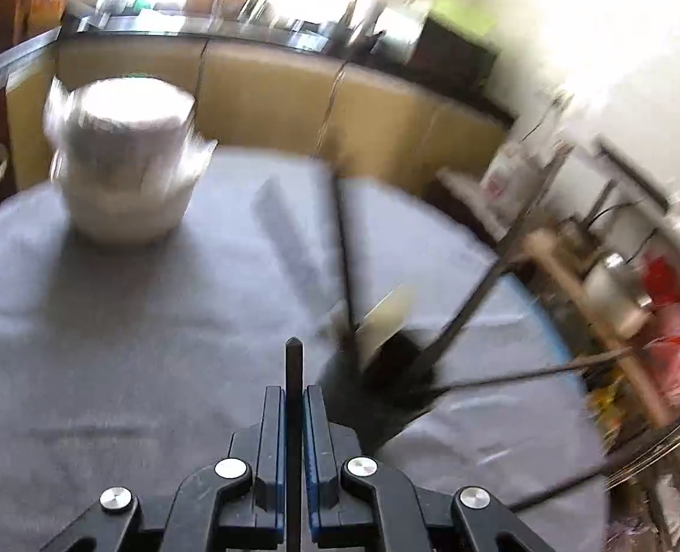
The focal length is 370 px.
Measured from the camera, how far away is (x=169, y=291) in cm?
33.6

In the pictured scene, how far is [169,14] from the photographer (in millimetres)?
1070

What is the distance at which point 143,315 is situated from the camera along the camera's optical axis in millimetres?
303

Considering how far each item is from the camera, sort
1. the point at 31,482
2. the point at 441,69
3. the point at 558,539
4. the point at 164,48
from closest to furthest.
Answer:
the point at 31,482
the point at 558,539
the point at 164,48
the point at 441,69

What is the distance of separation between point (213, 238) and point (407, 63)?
48.05 inches

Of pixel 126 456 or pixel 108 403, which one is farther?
pixel 108 403

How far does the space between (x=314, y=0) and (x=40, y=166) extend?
1.343 meters

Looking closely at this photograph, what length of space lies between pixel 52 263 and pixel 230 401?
0.246m

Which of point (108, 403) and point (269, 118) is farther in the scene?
point (269, 118)

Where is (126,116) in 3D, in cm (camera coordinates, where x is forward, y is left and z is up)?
(27.1, 18.8, 15.1)

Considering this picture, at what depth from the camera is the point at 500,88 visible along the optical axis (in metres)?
1.423

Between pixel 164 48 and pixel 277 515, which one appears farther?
pixel 164 48

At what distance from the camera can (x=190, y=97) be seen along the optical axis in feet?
2.957

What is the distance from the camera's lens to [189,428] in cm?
24.4

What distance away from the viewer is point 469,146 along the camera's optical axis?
1.412m

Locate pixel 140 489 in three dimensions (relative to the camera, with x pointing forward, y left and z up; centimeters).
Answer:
(19.4, 13.3, -14.7)

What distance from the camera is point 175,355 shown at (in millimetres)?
287

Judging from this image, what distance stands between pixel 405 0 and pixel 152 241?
68.03 inches

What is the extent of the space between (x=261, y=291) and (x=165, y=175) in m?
0.156

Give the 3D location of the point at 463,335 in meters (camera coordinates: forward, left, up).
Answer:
(0.448, -0.160, -0.073)

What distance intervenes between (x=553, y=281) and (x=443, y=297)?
509 mm

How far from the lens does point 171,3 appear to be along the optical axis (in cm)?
107.3

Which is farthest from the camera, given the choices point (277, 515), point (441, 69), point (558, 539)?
point (441, 69)
